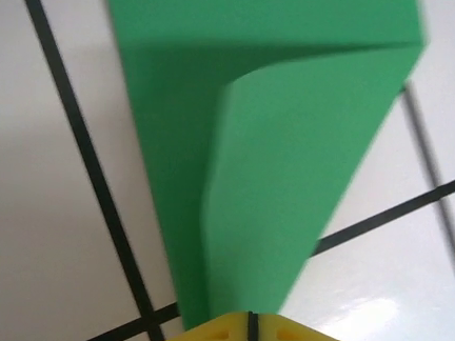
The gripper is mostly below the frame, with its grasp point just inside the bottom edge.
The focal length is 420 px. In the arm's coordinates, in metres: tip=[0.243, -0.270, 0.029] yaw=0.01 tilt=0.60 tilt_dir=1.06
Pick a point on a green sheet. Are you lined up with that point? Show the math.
Green sheet: at (269, 42)
Where the gripper would land if lowered straight down: (225, 308)
Error right in the picture ≈ 0.013 m
Error up in the picture ≈ 0.077 m
Picture right, in the arm's axes = (cos(yaw), sin(yaw)) = (cos(0.01), sin(0.01)) = (1.000, 0.010)
Picture up, in the arm's axes = (-sin(yaw), cos(yaw)) = (-0.010, 1.000)
Move = error right * picture right + error up * picture up = 0.013 * (1.000, 0.010) + 0.077 * (-0.010, 1.000) = (0.012, 0.077) m
Target = tip + move = (0.243, -0.270) + (0.012, 0.077) = (0.255, -0.193) m
Length of the move = sqrt(0.012^2 + 0.077^2) = 0.078 m
Lined up (within 0.02 m)? 0.078 >= 0.02, so no
